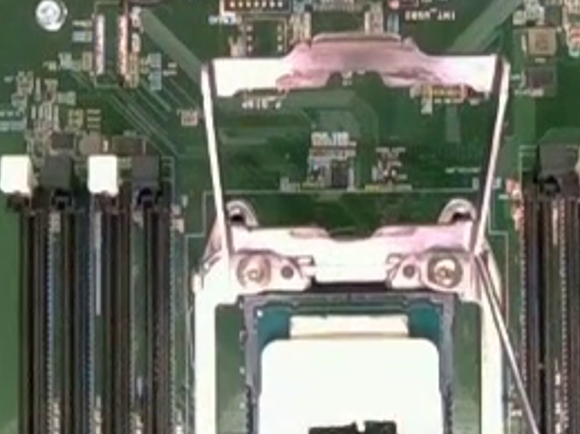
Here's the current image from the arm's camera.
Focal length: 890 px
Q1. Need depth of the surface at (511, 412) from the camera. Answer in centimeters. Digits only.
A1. 22.5

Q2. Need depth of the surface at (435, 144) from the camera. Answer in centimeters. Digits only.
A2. 22.2

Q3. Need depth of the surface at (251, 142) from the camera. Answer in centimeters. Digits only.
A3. 22.3

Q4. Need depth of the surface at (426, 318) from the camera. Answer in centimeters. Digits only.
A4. 21.9

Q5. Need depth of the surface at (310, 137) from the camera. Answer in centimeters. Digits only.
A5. 22.2

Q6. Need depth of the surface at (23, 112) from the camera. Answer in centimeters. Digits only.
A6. 22.3

